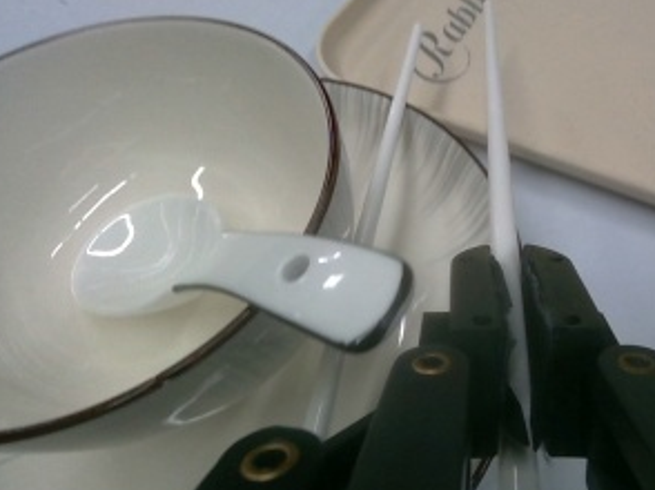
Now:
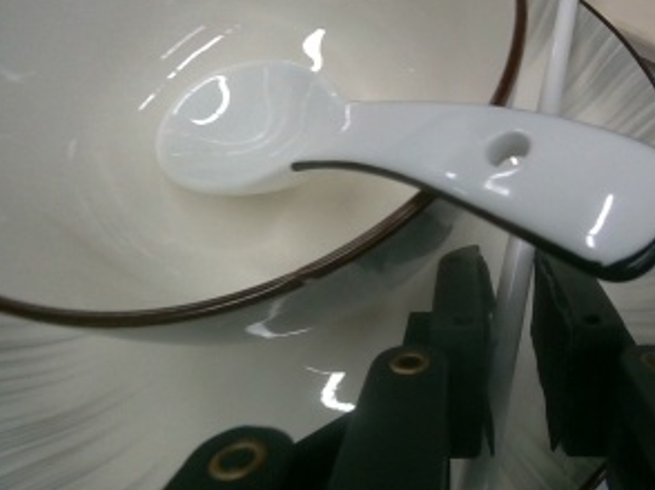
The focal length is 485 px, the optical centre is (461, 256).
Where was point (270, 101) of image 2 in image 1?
[170, 230]
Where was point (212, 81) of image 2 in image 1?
[119, 220]
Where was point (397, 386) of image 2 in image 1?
on the gripper
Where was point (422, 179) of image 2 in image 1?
[245, 296]
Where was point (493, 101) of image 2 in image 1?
[308, 226]
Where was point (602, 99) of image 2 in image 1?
[451, 189]
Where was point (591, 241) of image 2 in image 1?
[337, 328]
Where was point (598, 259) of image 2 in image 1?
[342, 340]
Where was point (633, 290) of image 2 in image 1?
hidden
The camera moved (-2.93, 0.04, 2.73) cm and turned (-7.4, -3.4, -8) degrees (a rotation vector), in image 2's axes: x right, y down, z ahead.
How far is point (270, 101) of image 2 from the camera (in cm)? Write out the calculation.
Same point in image 1: (170, 230)
Lens distortion: small
Without the rotation = (170, 230) rotated by (7.4, 3.4, 8) degrees = (213, 130)
Disparity in x = 213 − 270 = -57 px
Pixels from centre = 213 − 461 = -248 px
Depth = (focal length × move right − pixels from centre × move ahead) / disparity = (485 × (-2.93) − (-248) × 2.73) / (-57) = (-1421.05 − (-677.04)) / (-57) = -744.01 / (-57) = 13.1 cm
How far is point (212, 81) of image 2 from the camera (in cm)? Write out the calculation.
Same point in image 1: (119, 220)
Lens distortion: small
Without the rotation = (119, 220) rotated by (7.4, 3.4, 8) degrees = (165, 114)
Disparity in x = 165 − 212 = -47 px
Pixels from centre = 165 − 461 = -296 px
Depth = (focal length × move right − pixels from centre × move ahead) / disparity = (485 × (-2.93) − (-296) × 2.73) / (-47) = (-1421.05 − (-808.08)) / (-47) = -612.97 / (-47) = 13.0 cm
